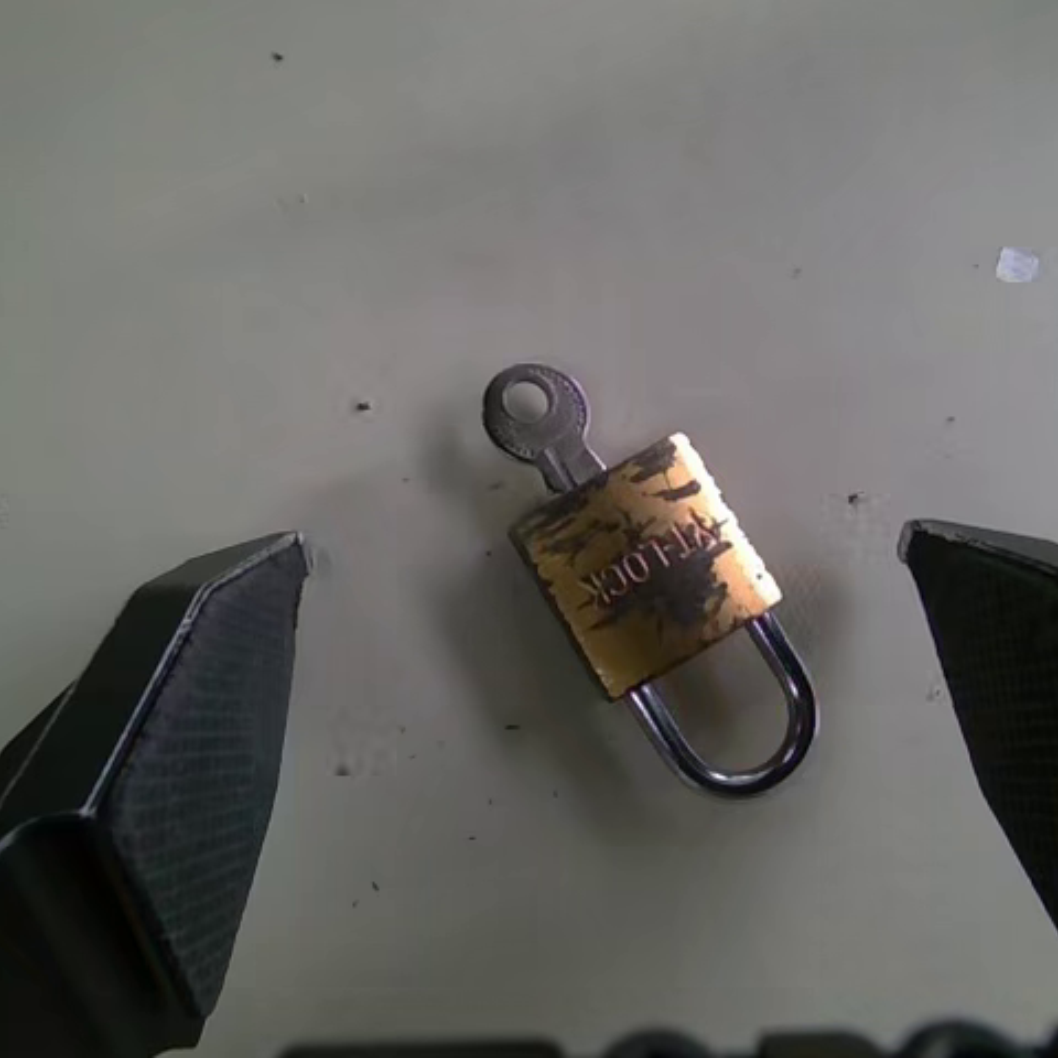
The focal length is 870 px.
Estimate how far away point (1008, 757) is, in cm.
8.2
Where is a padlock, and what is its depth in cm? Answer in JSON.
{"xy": [642, 560], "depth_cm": 9.9}
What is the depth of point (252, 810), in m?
0.083
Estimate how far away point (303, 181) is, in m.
0.124
